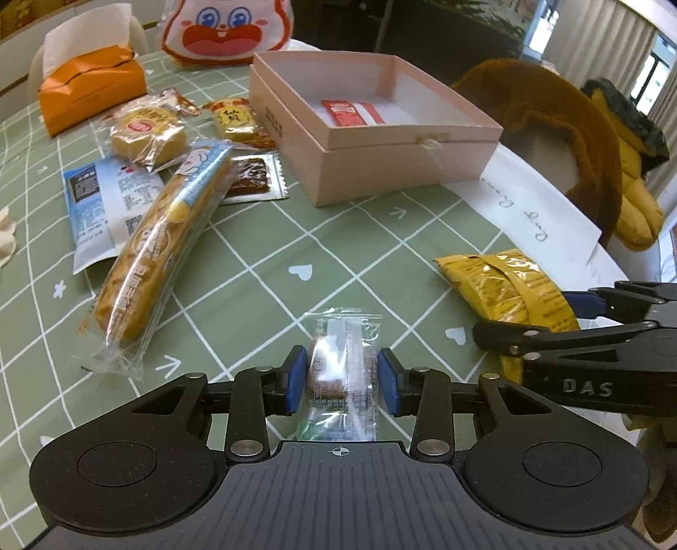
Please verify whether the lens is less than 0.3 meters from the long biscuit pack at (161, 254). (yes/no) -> Yes
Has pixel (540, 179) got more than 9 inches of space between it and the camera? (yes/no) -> Yes
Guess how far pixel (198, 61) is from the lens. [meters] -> Along the camera's viewing axis, pixel (198, 61) is 0.374 meters out.
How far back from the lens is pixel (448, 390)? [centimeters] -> The camera sees pixel (448, 390) at a depth of 8.6 centimeters.
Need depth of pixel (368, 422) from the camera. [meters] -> The distance from the camera to pixel (368, 422) is 0.131 meters.
